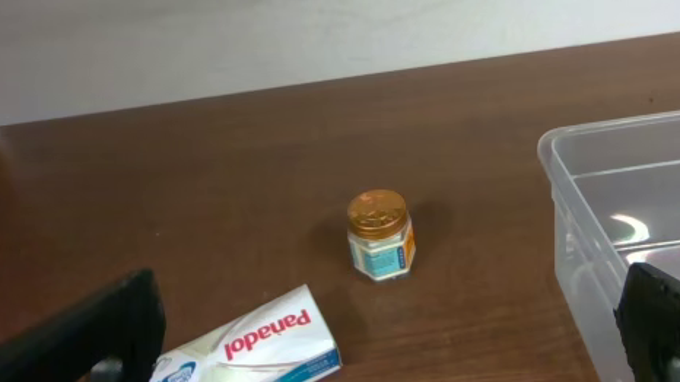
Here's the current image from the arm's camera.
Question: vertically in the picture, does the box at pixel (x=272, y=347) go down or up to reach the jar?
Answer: up

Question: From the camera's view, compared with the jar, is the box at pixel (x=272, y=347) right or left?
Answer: left

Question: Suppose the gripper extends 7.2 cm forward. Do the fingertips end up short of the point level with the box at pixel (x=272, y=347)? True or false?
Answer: true

